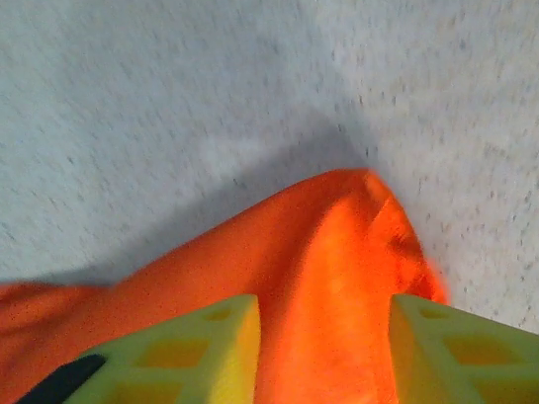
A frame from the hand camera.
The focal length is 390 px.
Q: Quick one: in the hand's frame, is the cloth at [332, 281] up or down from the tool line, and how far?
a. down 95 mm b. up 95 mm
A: a.
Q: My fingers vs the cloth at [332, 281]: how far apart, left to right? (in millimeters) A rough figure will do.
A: right 7 mm
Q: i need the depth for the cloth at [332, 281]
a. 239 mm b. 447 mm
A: a.
